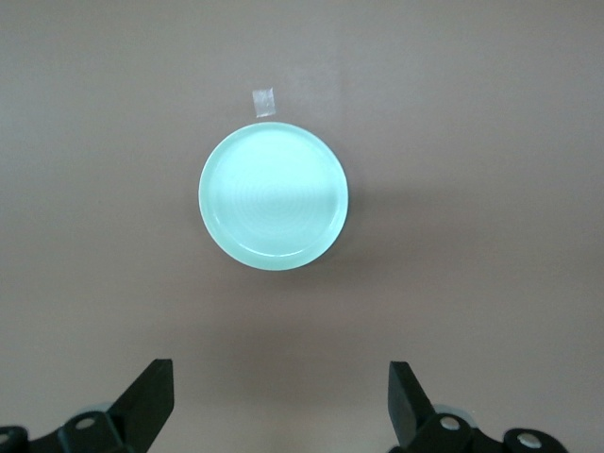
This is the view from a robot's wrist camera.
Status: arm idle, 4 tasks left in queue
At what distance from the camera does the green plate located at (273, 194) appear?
Around 46.4 centimeters

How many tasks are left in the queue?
4 tasks

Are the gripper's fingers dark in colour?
Yes, the gripper's fingers are black.

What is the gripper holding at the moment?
The gripper isn't holding or touching anything.

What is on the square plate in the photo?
The plate is round, and it's empty.

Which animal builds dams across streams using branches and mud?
The beaver builds dams from branches and mud.

